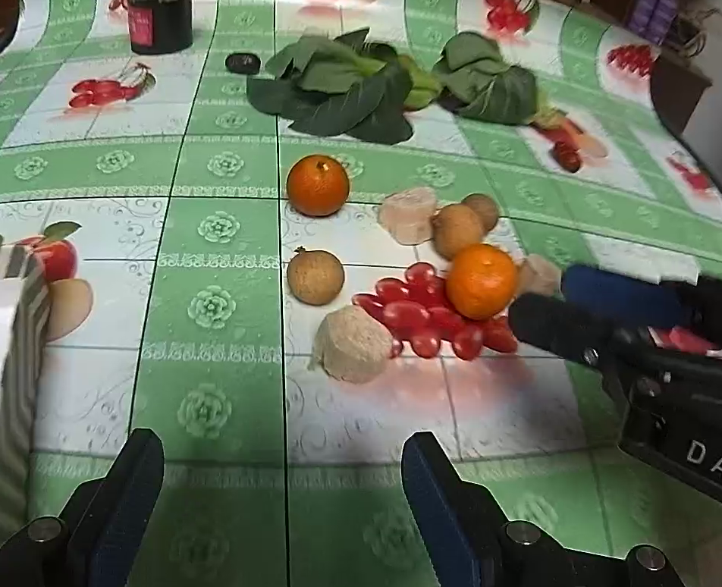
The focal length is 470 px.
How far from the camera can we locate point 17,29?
1.190ft

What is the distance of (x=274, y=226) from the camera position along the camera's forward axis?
23.3cm

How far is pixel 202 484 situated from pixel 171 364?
5.2 cm

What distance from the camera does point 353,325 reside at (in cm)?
18.2

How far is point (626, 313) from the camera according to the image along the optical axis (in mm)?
171

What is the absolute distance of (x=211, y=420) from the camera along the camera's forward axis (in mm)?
163

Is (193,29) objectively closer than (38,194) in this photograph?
No

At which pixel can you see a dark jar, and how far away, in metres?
[160,12], 0.317 metres

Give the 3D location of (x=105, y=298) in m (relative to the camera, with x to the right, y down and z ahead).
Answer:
(-0.113, 0.001, 0.187)

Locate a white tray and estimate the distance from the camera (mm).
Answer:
[14, 380], 126 mm

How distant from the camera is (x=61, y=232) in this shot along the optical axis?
20.5 centimetres

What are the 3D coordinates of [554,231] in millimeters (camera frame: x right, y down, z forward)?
(125, -41, 281)

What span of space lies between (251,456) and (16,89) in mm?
372

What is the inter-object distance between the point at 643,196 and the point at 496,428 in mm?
294

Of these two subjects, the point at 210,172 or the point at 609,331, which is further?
the point at 210,172

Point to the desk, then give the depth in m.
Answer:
[211, 198], 0.238 m

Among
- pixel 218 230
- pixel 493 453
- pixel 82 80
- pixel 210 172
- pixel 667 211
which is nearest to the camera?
pixel 493 453

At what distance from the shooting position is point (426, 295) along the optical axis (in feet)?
0.73

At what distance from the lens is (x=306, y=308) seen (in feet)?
0.67

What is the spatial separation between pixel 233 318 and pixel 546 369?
0.484ft
